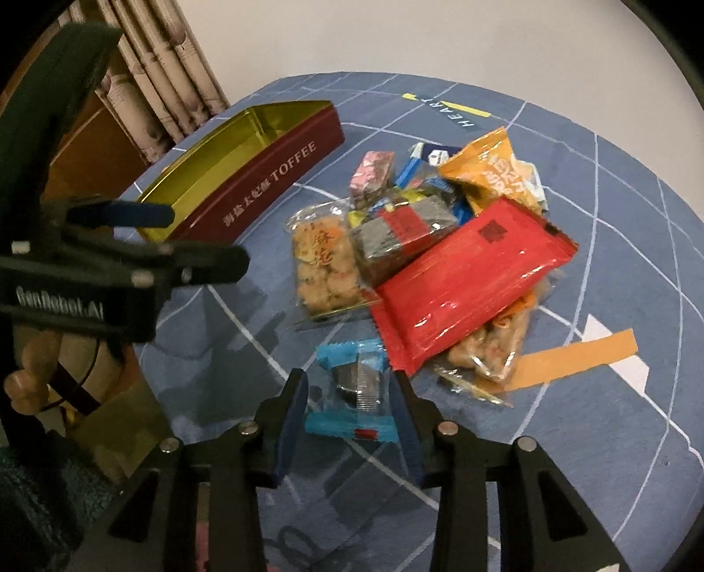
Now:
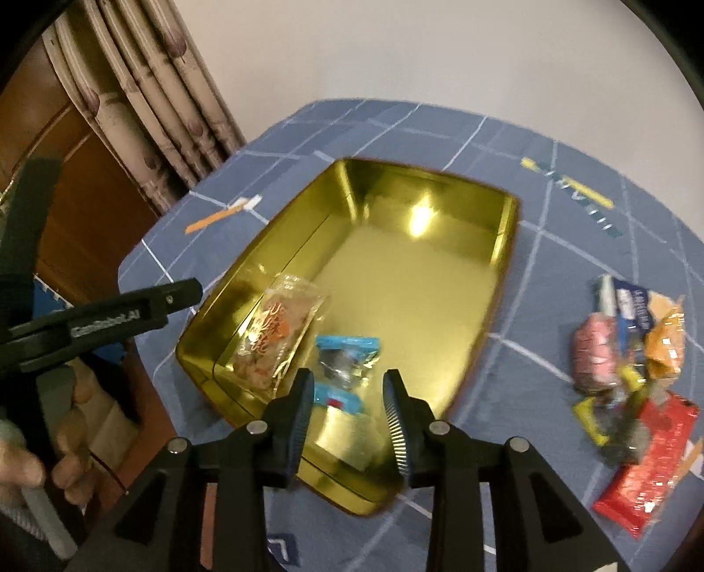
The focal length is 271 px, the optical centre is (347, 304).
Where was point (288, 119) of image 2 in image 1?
[254, 93]
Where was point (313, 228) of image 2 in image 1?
[225, 151]
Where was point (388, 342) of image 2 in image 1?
hidden
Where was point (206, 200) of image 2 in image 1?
[179, 150]
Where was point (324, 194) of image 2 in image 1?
[234, 130]
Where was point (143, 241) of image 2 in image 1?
[134, 183]
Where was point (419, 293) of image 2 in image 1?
hidden
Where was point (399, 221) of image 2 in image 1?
hidden
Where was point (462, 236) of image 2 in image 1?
hidden
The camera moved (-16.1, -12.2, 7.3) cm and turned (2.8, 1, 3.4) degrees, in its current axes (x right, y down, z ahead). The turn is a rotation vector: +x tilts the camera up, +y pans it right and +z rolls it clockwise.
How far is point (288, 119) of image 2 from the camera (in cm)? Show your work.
Same point in image 1: (254, 93)
Lens distortion: too large to triangulate
Estimated depth ≈ 47.4 cm
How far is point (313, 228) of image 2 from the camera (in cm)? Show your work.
Same point in image 1: (225, 151)
Lens distortion: too large to triangulate
Estimated depth ≈ 25.2 cm
